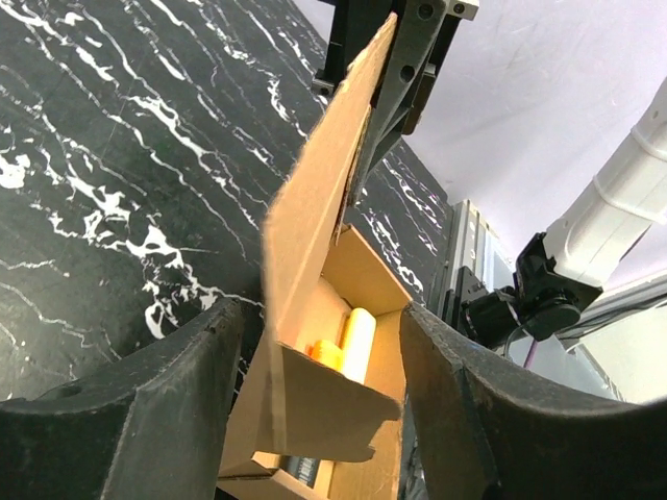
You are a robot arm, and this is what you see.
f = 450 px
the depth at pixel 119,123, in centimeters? 30.4
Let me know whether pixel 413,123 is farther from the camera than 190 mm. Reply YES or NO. YES.
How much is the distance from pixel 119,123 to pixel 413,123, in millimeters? 202
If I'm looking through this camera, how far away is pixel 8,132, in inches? 9.6
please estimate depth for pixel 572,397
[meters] 0.070
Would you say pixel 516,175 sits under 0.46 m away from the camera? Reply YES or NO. NO.
